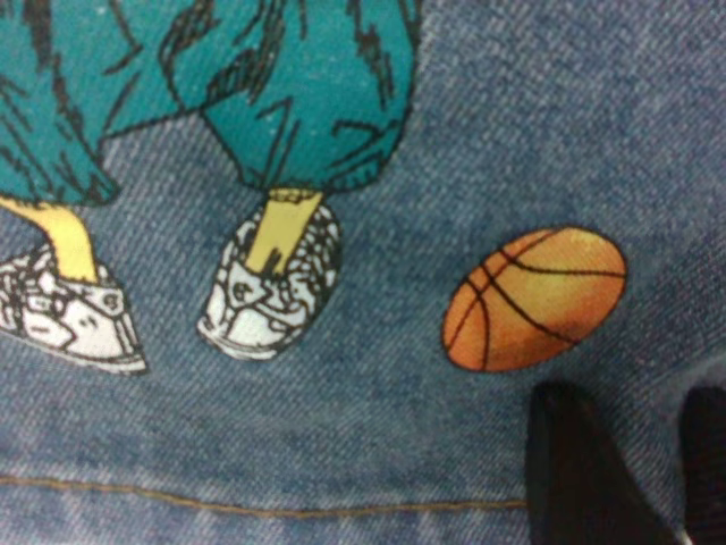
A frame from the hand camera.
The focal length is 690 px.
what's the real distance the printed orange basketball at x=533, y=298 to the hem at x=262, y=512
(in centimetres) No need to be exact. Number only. 6
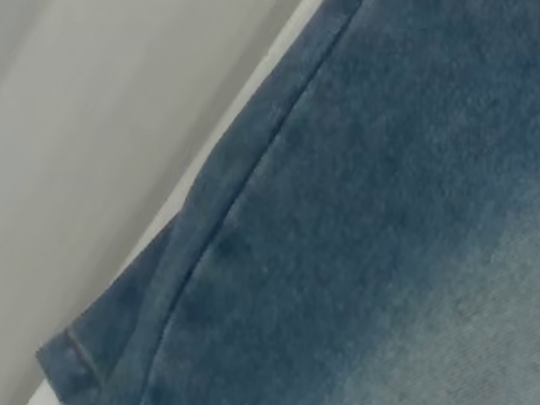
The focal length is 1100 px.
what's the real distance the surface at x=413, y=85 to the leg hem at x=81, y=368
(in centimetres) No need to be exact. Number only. 14
